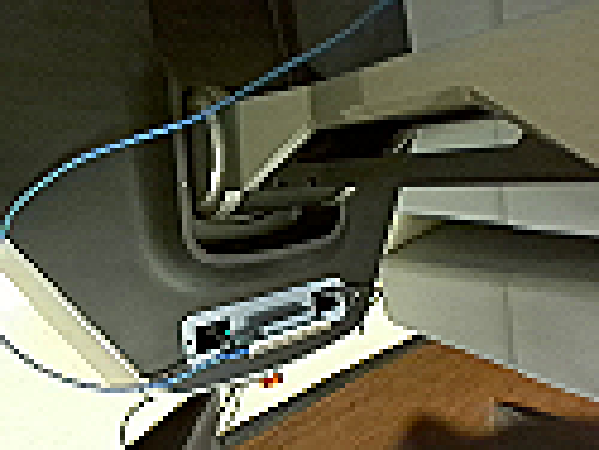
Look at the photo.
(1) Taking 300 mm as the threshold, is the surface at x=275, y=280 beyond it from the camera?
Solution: Yes
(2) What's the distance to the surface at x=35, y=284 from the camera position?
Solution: 385 mm
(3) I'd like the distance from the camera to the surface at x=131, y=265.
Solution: 398 mm
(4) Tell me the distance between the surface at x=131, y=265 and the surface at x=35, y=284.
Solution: 86 mm
